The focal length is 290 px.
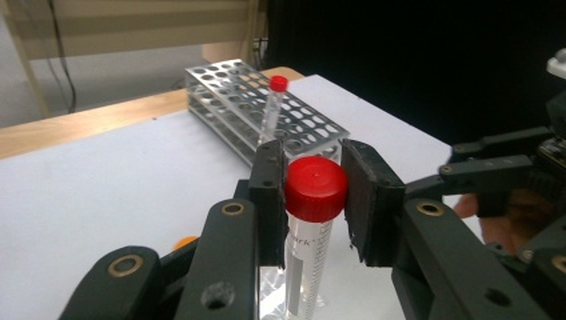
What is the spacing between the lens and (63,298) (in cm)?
23.7

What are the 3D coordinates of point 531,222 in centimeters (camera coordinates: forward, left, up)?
(19.2, -16.7, -4.1)

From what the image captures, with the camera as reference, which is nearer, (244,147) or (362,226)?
(362,226)

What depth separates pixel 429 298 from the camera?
0.07 metres

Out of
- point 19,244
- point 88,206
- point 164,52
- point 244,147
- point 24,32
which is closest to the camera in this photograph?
point 19,244

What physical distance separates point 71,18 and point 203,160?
1.28 m

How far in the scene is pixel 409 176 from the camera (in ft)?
1.44

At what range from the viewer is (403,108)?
1.17m

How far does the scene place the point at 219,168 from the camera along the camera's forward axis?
1.271 ft

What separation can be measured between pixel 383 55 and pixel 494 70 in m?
0.39

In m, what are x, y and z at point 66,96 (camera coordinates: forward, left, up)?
(1.561, 1.179, 0.346)

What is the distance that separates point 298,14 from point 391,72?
1.952 ft

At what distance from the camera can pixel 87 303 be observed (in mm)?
49

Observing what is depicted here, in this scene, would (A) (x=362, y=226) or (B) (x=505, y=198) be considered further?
(B) (x=505, y=198)

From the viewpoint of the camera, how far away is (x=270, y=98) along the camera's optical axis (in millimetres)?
323

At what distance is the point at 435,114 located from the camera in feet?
3.53

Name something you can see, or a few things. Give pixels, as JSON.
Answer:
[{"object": "clear graduated tube", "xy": [314, 186]}]

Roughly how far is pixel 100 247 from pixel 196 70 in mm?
278
